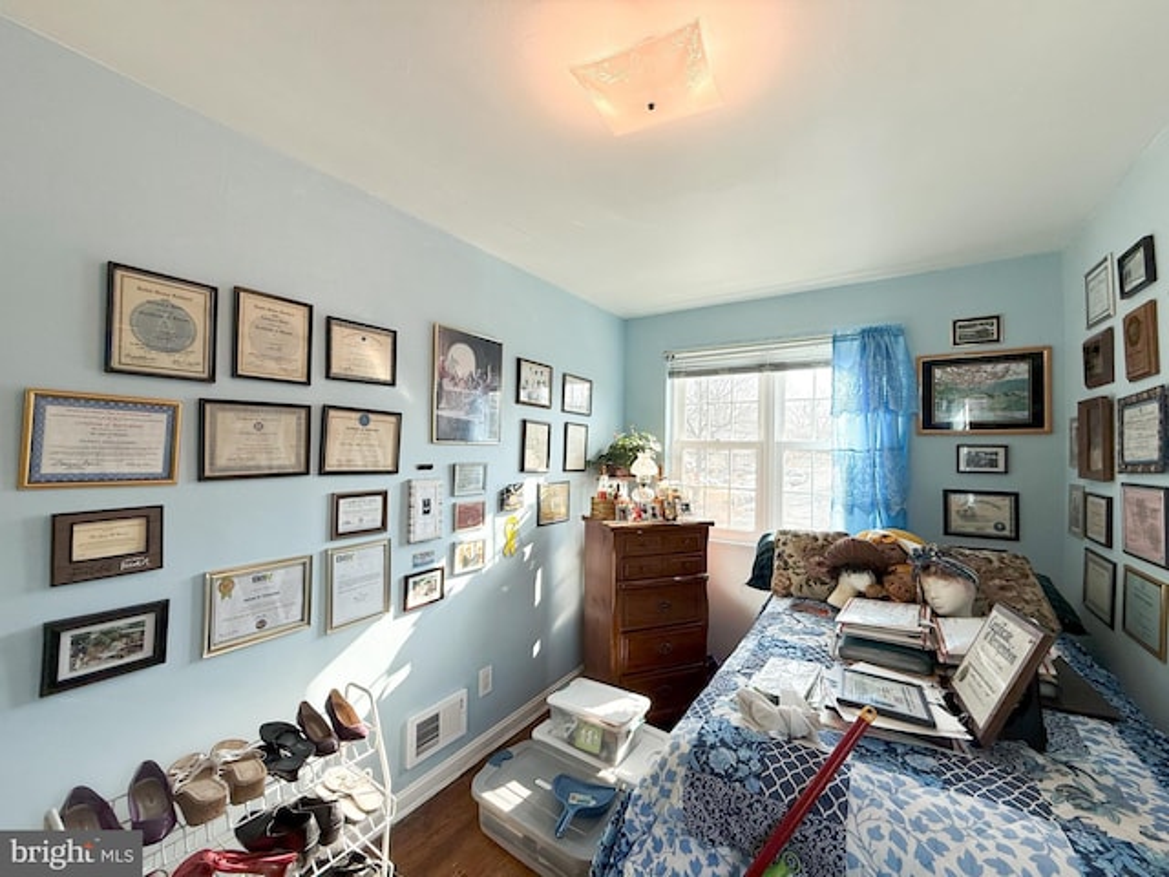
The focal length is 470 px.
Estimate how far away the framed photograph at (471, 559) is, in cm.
222.5
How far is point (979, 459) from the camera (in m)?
2.39
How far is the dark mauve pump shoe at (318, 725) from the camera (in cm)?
143.1
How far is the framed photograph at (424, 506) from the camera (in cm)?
199.2
